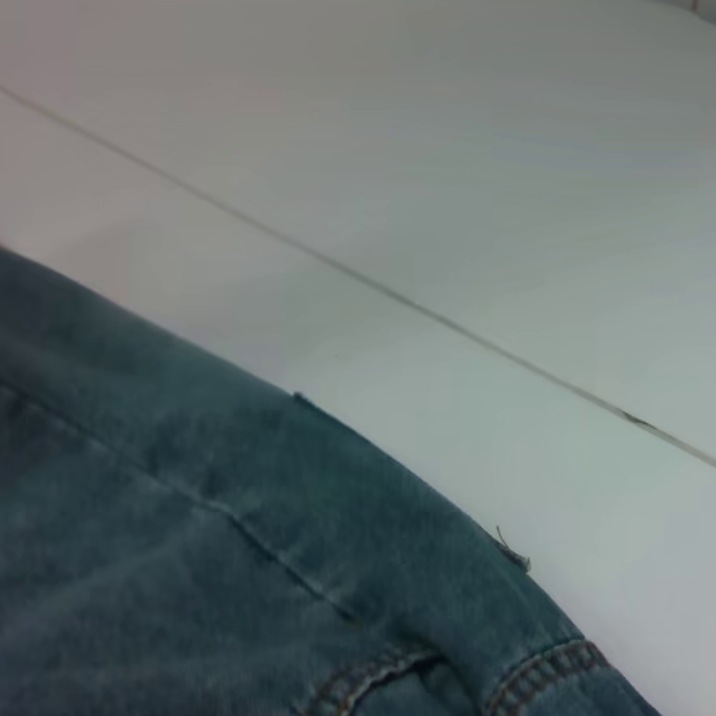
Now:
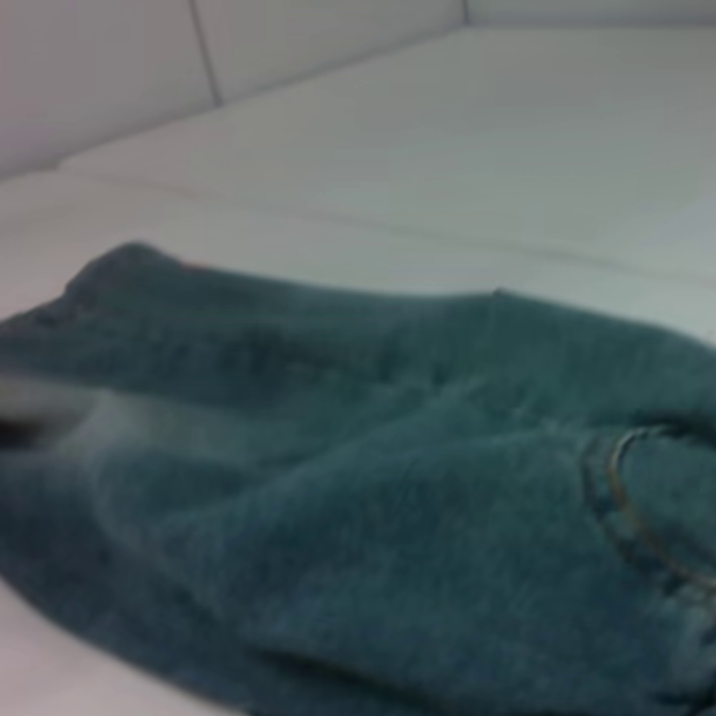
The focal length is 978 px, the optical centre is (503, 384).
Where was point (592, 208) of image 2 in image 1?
[454, 238]
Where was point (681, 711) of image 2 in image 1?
out of view
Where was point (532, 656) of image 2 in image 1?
out of view
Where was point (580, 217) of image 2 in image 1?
[439, 250]
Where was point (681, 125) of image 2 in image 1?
[577, 137]
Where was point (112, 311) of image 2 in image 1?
out of view
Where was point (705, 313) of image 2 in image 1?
[530, 425]
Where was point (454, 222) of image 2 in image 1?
[302, 224]
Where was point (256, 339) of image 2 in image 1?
[22, 374]
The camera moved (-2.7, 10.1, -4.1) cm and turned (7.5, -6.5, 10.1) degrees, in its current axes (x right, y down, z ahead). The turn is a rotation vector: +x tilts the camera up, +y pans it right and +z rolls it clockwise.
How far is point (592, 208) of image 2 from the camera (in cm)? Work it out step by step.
Same point in image 1: (454, 238)
Lens distortion: small
Without the rotation = (454, 238) rotated by (-7.5, 6.5, -10.1) degrees = (551, 368)
Disparity in y = 368 - 208 = 160 px
Pixels from centre = 368 - 384 = -16 px
Depth = (focal length * move down - pixels from centre * move ahead) / disparity = (978 * 10.1 - (-16) * (-4.1)) / 160 = (9877.8 - 65.6) / 160 = 9812.2 / 160 = 61.3 cm
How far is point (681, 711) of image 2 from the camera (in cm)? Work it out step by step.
Same point in image 1: out of view, so can't triangulate
Estimated depth: about 22.1 cm
